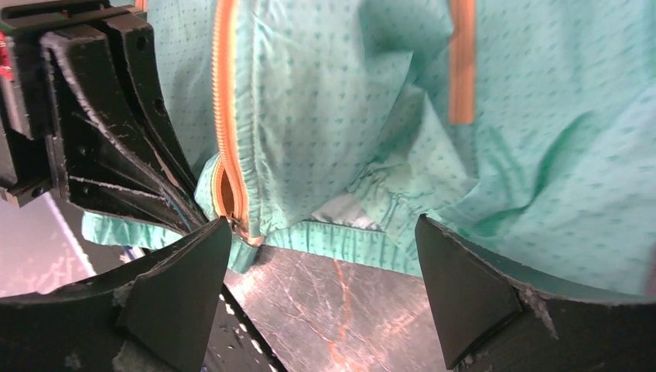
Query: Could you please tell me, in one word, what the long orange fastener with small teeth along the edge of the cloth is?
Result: Zipper
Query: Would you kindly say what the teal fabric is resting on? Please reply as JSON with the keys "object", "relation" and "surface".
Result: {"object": "teal fabric", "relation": "on", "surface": "greyish tabletop with marks"}
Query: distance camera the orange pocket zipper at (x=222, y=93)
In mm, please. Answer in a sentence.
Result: Along the camera's viewing axis, the orange pocket zipper at (x=222, y=93) is 123 mm out.
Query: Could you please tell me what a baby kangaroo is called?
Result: A baby kangaroo is called a joey.
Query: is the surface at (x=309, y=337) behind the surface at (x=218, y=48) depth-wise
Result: Yes
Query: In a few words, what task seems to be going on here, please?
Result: Handling a zippered fabric item
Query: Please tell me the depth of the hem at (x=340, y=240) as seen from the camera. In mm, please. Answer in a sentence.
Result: Seen from the camera, the hem at (x=340, y=240) lies at a depth of 203 mm.
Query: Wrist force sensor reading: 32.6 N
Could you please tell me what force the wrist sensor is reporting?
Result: The wrist sensor is reporting a force of 32.6 N.
